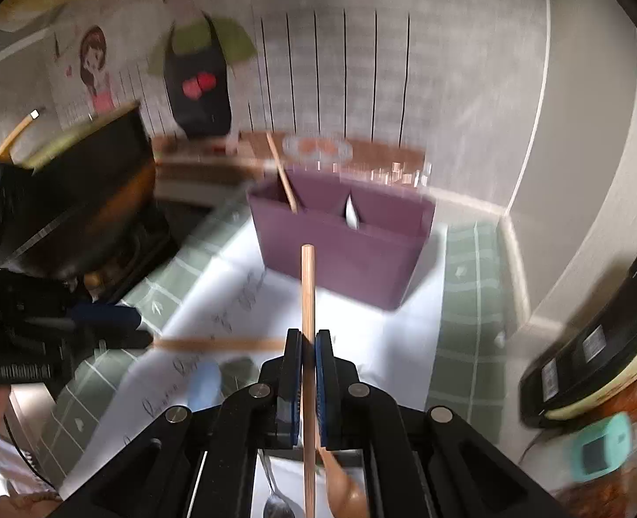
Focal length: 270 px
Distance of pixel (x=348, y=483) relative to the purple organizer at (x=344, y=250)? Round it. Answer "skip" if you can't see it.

roughly 8 inches

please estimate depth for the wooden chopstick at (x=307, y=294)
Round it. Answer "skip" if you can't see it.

roughly 5 inches

